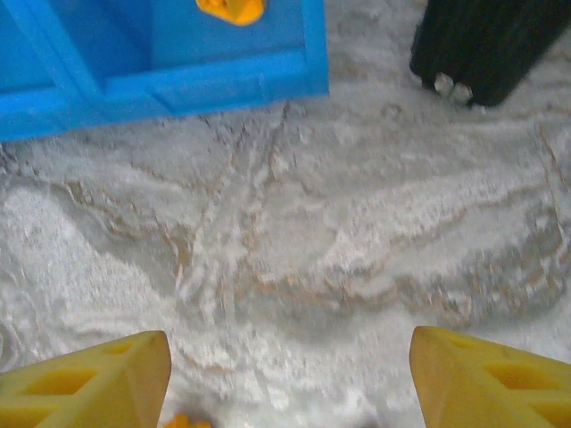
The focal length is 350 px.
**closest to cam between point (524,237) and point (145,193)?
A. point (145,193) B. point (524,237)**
B

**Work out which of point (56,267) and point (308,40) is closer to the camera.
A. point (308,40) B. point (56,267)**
A

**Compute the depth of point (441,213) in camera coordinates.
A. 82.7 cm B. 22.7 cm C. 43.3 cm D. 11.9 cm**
B

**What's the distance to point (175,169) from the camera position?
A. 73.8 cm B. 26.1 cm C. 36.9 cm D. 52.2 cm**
B

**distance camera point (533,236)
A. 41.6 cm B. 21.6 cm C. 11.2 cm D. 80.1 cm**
B

